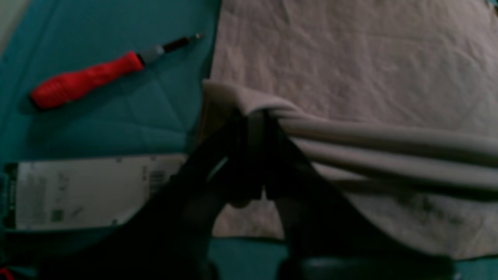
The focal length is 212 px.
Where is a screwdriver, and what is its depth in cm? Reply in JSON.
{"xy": [89, 80], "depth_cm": 16.2}
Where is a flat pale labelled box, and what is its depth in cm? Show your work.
Location: (85, 190)
Edge pixels: (94, 159), (97, 227)
Size in the image = sqrt((97 - 94)**2 + (227 - 159)**2) = 68 px
Physical size ~ 4.6 cm
Distance = focal length * physical size / size in the image = 212 * 4.6 / 68 = 14.3 cm
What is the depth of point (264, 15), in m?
0.204
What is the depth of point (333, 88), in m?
0.192
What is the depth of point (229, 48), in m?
0.191
